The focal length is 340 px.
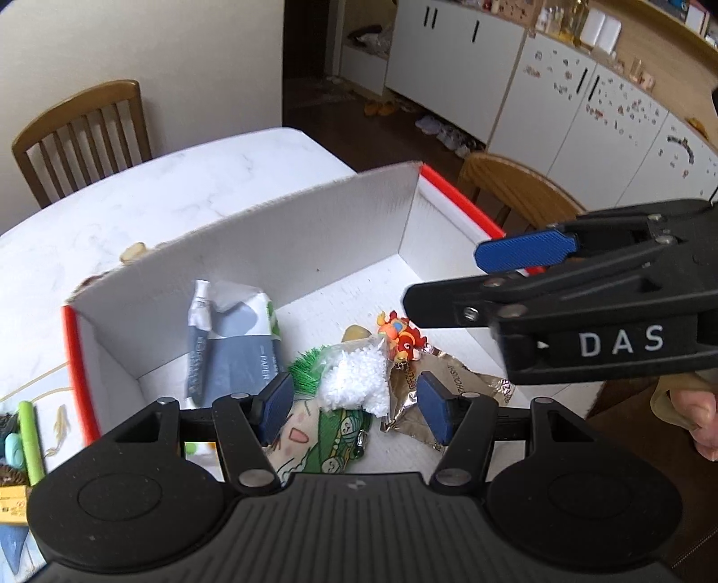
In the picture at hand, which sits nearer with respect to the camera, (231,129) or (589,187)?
(231,129)

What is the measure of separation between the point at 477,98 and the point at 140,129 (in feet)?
5.668

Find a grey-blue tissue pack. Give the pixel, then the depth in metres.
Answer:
(242, 341), 0.199 metres

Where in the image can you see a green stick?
(32, 440)

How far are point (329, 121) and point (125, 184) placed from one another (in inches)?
78.86

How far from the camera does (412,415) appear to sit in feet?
0.688

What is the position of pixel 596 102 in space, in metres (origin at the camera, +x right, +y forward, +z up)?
(1.118, 1.050, 0.916)

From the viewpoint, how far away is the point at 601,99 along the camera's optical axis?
3.351 feet

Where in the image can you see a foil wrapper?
(449, 386)

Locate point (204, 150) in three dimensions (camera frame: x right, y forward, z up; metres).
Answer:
(-0.223, 0.428, 0.222)

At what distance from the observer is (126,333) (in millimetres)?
190

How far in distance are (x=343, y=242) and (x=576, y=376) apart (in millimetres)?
226

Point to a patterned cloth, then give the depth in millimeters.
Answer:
(323, 444), 186 millimeters

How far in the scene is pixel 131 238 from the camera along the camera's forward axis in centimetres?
31.7

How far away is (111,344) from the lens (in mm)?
187

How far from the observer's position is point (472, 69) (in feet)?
4.981

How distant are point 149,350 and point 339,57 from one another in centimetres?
301.7

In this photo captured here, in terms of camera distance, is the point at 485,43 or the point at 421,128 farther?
the point at 421,128

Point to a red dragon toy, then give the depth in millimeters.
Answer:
(402,337), 250 millimeters

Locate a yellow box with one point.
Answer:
(14, 507)

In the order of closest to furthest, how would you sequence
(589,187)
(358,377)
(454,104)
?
(358,377) → (589,187) → (454,104)

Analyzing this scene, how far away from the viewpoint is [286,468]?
0.581ft

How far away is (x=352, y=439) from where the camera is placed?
7.94 inches
